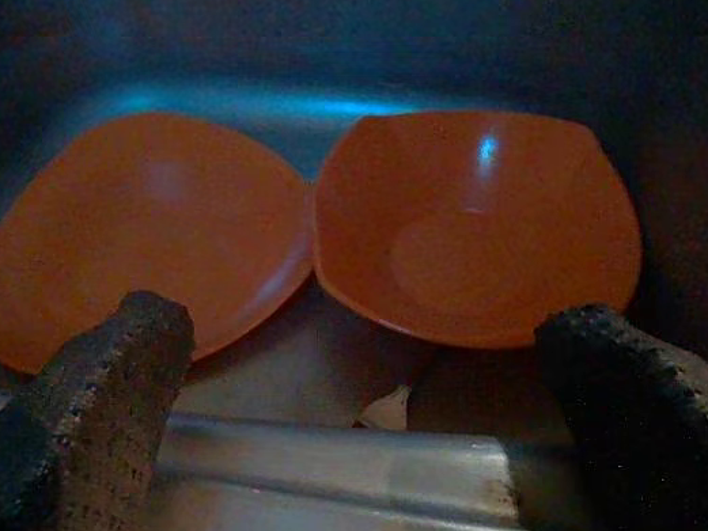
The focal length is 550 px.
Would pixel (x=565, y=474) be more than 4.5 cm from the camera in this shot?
Yes
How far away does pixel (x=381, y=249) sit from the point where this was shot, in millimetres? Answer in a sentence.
Pixel (x=381, y=249) lies at roughly 350 mm from the camera.
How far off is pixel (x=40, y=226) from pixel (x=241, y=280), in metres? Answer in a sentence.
The vector from pixel (x=241, y=280) to pixel (x=40, y=226) has a length of 0.153 m.
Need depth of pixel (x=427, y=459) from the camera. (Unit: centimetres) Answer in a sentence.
The distance between the lens and pixel (x=427, y=459) is 9.6 cm.
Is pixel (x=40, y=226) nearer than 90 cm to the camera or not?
Yes
